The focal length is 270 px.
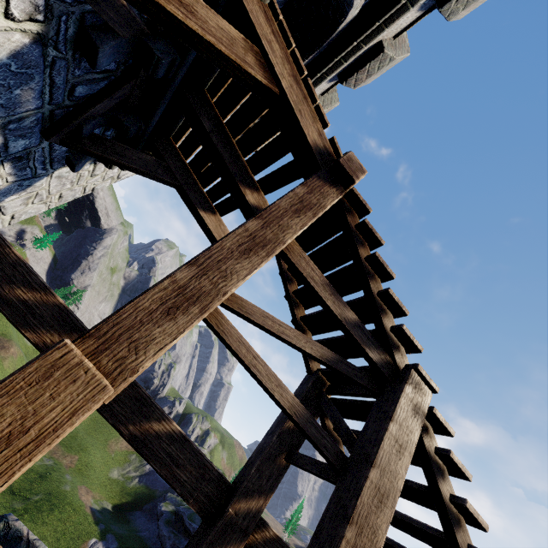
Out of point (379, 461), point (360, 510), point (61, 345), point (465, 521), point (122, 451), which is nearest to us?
point (61, 345)

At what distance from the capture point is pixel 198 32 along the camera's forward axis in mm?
2199

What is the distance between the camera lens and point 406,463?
222cm

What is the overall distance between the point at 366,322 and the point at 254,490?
217 centimetres

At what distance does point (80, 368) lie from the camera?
1378mm

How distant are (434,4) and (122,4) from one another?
7.68 m

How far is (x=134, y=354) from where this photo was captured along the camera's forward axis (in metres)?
1.53

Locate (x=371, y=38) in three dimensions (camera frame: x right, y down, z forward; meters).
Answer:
(2.18, -5.28, 6.14)

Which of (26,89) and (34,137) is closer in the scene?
(26,89)

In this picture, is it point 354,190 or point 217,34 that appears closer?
point 217,34

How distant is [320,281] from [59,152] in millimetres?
4635

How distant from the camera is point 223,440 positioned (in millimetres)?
79500

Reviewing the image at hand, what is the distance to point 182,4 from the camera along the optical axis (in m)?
2.12

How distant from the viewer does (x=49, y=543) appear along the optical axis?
3119 centimetres

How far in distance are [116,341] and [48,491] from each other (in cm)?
5236

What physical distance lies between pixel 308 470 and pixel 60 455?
198 feet

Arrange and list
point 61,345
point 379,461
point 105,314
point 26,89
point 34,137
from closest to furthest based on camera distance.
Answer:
point 61,345 → point 379,461 → point 26,89 → point 34,137 → point 105,314

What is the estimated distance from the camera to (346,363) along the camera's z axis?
100 inches

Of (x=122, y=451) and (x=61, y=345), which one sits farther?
(x=122, y=451)

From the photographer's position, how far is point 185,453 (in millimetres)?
2766

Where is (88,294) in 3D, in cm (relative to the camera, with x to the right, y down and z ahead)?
(-4753, 538, 7025)

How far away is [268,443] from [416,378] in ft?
5.93

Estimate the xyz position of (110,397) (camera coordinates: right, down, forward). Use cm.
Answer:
(-85, 64, 142)
